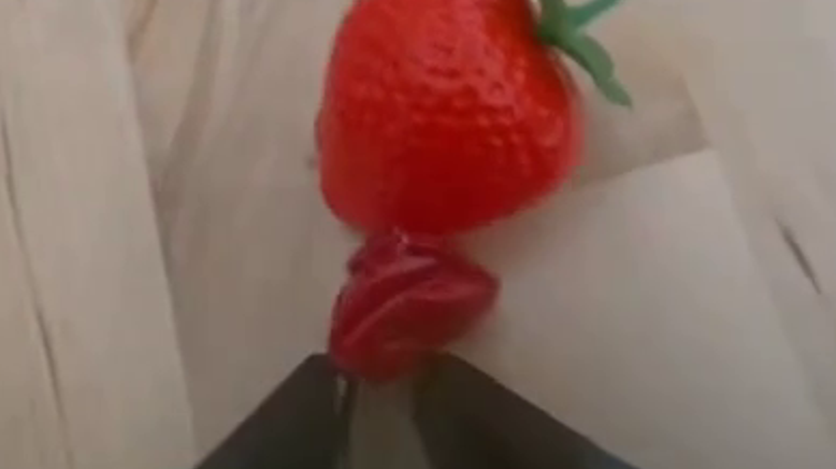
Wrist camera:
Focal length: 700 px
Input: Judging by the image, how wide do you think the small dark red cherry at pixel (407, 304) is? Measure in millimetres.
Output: 22 millimetres
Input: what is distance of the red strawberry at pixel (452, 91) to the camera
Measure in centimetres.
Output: 8.2 centimetres
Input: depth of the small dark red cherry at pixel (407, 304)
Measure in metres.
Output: 0.087 metres
